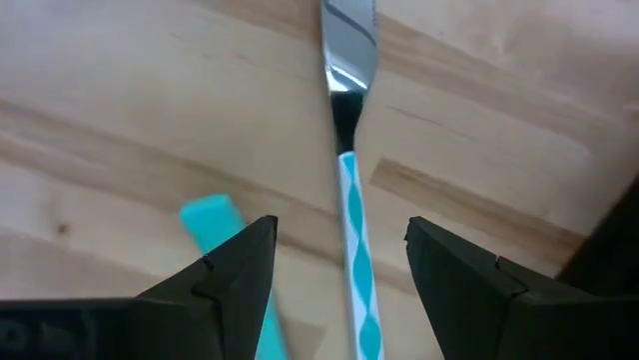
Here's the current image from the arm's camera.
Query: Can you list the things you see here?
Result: There is a metal utensil with a white and teal patterned handle, a turquoise object, a wooden surface and two dark gripper fingers.
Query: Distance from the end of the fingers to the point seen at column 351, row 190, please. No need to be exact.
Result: ~0.02 m.
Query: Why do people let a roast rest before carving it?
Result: Resting lets the juices settle back into the meat so it stays moist when cut.
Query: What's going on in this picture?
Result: Two dark gripper fingers are held above a wooden surface where a metal utensil with a patterned handle lies near a turquoise object.
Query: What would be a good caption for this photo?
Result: A gripper reaches over a wooden surface toward a utensil with a patterned handle.
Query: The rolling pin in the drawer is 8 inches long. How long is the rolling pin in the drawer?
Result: The rolling pin in the drawer is 8 inches long.
